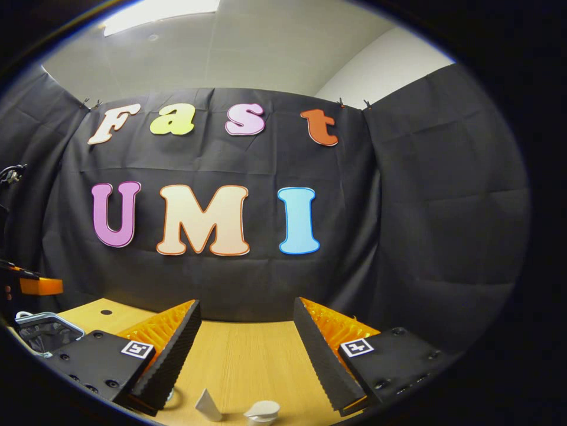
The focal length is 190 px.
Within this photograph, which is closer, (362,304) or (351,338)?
(351,338)

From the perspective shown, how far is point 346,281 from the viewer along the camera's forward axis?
34.45 inches

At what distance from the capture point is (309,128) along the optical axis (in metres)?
0.95

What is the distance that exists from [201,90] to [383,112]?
1.15m

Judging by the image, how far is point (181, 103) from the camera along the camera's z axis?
0.77m

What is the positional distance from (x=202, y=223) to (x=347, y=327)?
2.311 ft

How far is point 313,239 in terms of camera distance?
0.82 metres

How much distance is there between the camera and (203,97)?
818 mm

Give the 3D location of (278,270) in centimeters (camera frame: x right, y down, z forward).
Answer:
(-1.5, 26.7, 75.4)

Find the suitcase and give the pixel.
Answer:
(49, 331)

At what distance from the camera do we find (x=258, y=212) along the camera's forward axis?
784 mm

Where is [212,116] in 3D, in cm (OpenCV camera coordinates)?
(-34.0, -57.0, 80.8)

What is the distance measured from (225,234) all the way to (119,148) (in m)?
0.75

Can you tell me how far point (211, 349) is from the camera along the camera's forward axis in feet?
1.45

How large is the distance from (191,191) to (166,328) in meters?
0.72

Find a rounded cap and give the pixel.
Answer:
[262,409]

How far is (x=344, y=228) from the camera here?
2.869 feet

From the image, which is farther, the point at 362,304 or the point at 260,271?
the point at 362,304
